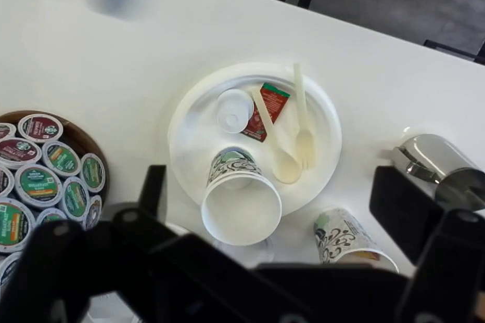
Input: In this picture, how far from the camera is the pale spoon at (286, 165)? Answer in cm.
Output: 51.4
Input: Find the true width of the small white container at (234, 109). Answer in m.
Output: 0.046
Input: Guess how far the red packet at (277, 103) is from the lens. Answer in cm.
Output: 48.2
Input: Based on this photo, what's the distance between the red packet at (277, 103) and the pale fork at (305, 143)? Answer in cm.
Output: 6.8
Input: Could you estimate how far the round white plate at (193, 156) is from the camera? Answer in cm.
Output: 51.8
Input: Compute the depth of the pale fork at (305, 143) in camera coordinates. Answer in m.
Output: 0.501
